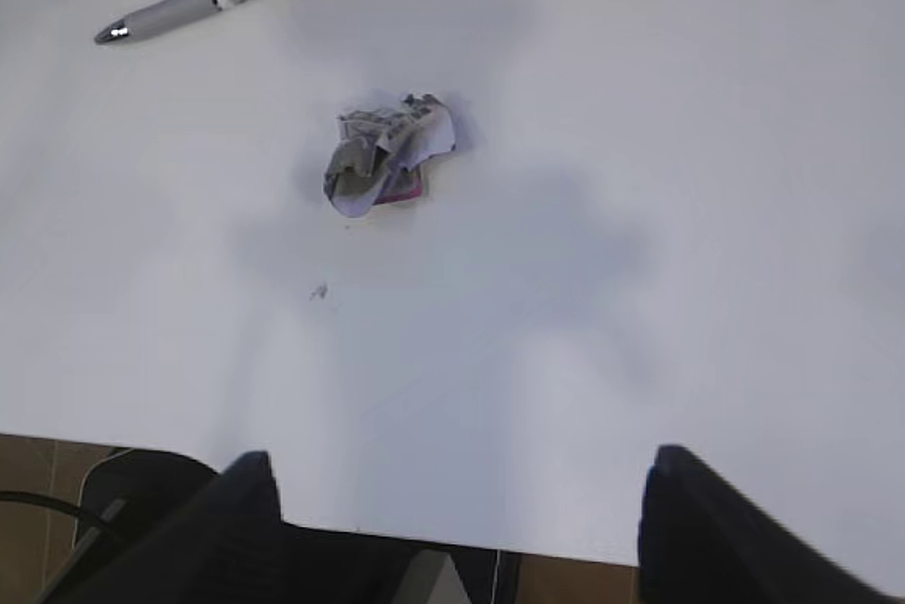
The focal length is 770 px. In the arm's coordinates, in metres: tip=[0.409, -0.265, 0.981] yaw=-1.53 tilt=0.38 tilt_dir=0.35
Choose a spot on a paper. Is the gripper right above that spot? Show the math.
Paper: pixel (374, 170)
Spot straight below the gripper: (503, 340)
Gap right in the picture ≈ -0.049 m
Gap up in the picture ≈ 0.067 m
Picture right, in the arm's axes = (cos(yaw), sin(yaw)) = (cos(-1.53), sin(-1.53)) = (0.041, -0.999)
Picture up, in the arm's axes = (-sin(yaw), cos(yaw)) = (0.999, 0.041)
Move = gap right · picture right + gap up · picture up = -0.049 · (0.041, -0.999) + 0.067 · (0.999, 0.041) = (0.065, 0.052) m
Target = tip + move = (0.409, -0.265) + (0.065, 0.052) = (0.474, -0.213) m
Distance to move = √(0.065² + 0.052²) = 0.083 m
Lined up (within 0.02 m)? 0.083 ≥ 0.02, so no
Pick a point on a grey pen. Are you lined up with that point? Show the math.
Grey pen: pixel (206, 0)
Spot straight below the gripper: (503, 340)
Gap right in the picture ≈ -0.122 m
Gap up in the picture ≈ 0.140 m
Picture right, in the arm's axes = (cos(yaw), sin(yaw)) = (cos(-1.53), sin(-1.53)) = (0.041, -0.999)
Picture up, in the arm's axes = (-sin(yaw), cos(yaw)) = (0.999, 0.041)
Move = gap right · picture right + gap up · picture up = -0.122 · (0.041, -0.999) + 0.140 · (0.999, 0.041) = (0.135, 0.128) m
Target = tip + move = (0.409, -0.265) + (0.135, 0.128) = (0.544, -0.137) m
Distance to move = √(0.135² + 0.128²) = 0.186 m
Lined up (within 0.02 m)? 0.186 ≥ 0.02, so no
